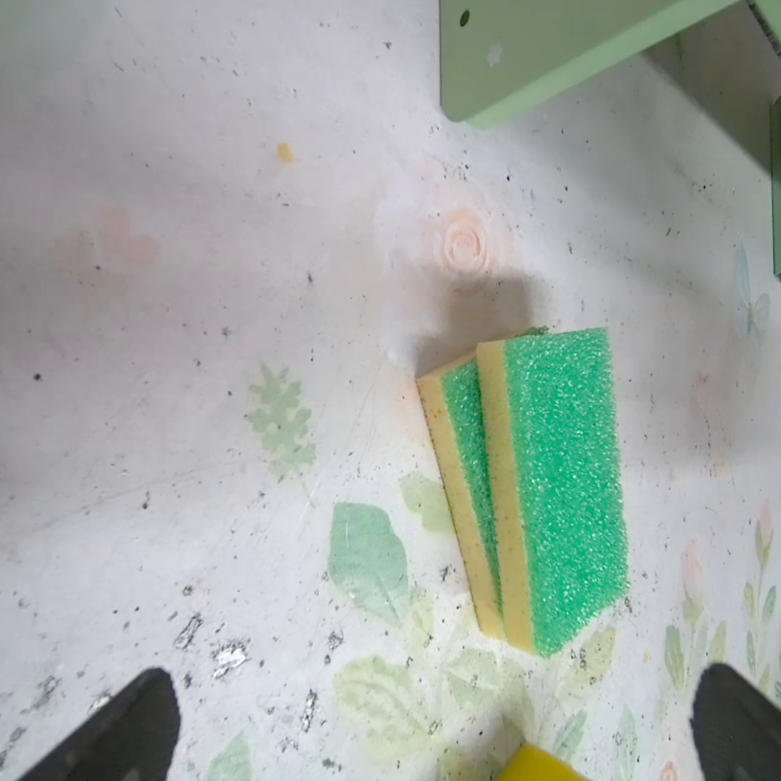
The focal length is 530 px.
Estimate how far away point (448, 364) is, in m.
0.220
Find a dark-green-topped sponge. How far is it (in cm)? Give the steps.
Position in the image: (545, 377)
Endpoints: (541, 335), (573, 636)
Size in pixels = sqrt((573 - 541)**2 + (636 - 335)**2) = 303 px
Real size ~ 11.5 cm
Distance from the camera = focal length * real size / size in pixels = 530 * 11.5 / 303 = 20.1 cm
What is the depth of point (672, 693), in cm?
38.0
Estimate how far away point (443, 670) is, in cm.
22.6
